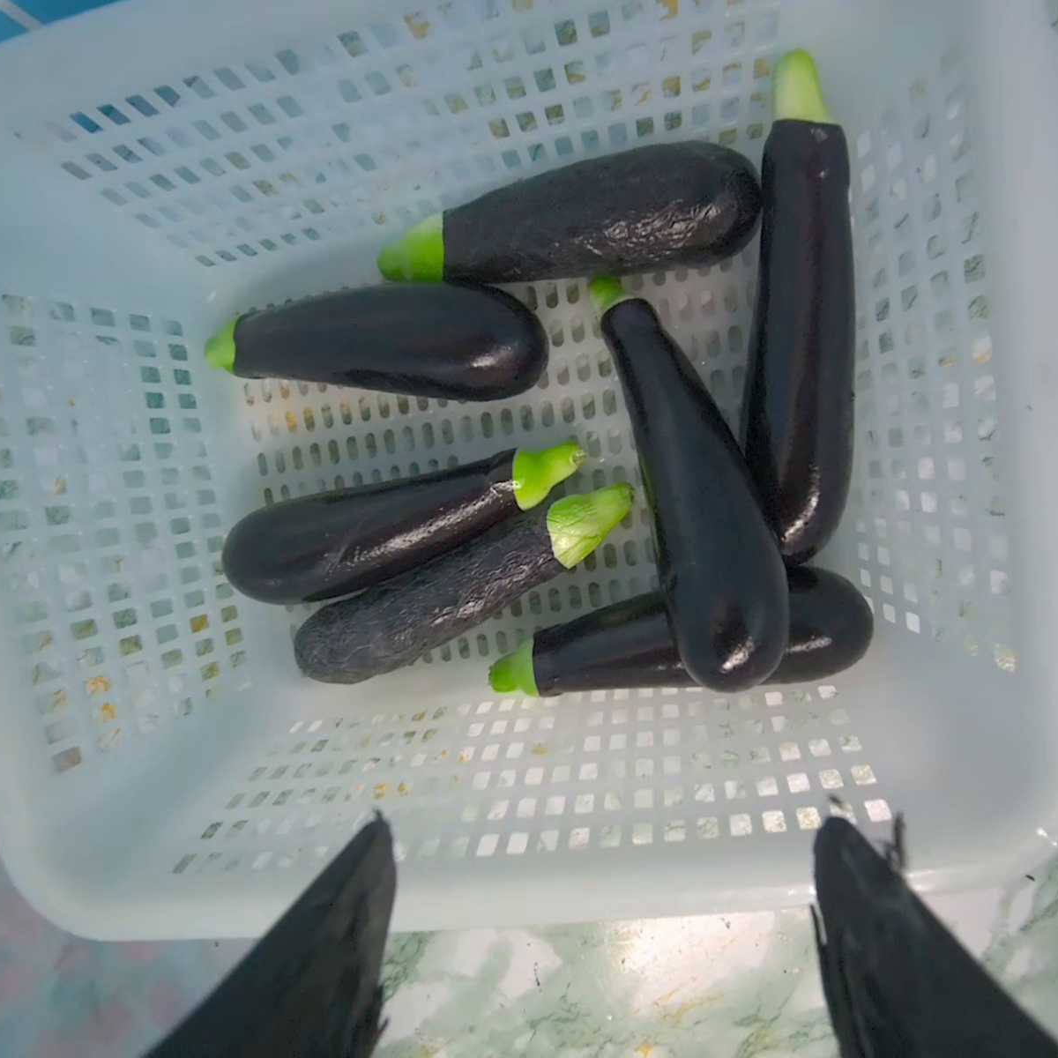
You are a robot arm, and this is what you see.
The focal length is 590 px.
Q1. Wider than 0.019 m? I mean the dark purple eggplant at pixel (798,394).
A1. Yes

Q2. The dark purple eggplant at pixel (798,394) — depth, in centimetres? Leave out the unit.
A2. 21.3

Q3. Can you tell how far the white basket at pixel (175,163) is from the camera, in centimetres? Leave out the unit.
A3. 20.7

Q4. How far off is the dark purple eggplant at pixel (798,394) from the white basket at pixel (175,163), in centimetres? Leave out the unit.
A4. 23.3

